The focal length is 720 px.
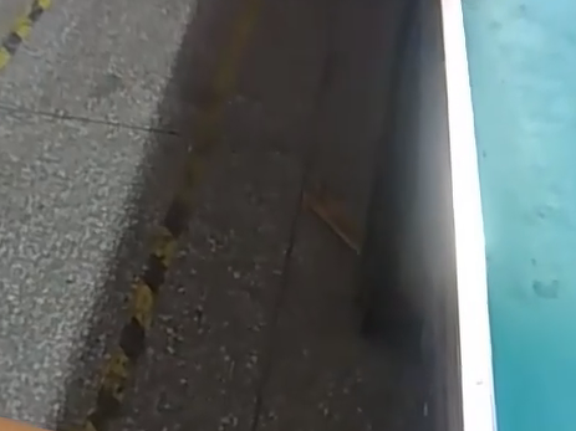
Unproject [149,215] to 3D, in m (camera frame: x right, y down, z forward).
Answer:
(-0.257, -0.001, 1.384)

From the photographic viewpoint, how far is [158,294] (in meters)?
1.276

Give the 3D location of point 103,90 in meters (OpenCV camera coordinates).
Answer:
(-0.387, -0.267, 1.566)

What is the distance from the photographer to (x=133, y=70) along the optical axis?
1617 millimetres

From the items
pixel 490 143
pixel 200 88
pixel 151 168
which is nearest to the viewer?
pixel 490 143

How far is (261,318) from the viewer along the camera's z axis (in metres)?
1.270

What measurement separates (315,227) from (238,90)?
0.421m

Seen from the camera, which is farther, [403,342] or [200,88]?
[200,88]

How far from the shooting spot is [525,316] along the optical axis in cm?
42.1

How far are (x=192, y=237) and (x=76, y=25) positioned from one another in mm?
659

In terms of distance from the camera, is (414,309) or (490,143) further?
(414,309)

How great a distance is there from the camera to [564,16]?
0.675 metres

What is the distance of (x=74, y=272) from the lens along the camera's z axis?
1.284 meters

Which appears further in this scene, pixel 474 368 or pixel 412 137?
pixel 412 137

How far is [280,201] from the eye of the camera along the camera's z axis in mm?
1490

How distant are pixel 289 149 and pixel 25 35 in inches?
25.43

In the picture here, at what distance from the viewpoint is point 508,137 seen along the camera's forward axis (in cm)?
53.9

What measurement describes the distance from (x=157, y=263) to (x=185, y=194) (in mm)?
184

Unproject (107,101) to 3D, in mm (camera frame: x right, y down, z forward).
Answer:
(-375, -241, 1548)

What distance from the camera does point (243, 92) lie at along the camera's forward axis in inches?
64.30

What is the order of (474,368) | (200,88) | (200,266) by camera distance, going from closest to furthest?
(474,368) → (200,266) → (200,88)

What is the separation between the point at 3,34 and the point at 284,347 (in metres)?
0.969

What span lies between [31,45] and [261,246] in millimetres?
740
